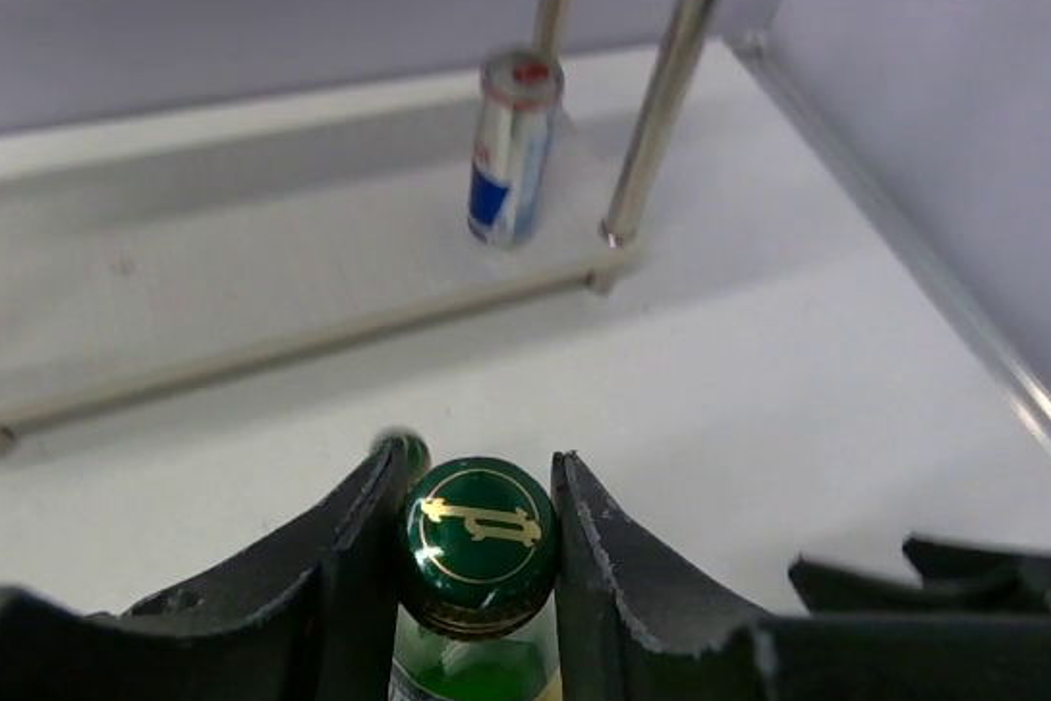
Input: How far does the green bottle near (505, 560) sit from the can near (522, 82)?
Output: Approx. 429 mm.
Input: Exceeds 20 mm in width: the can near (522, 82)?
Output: Yes.
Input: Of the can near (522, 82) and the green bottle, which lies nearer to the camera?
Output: The green bottle.
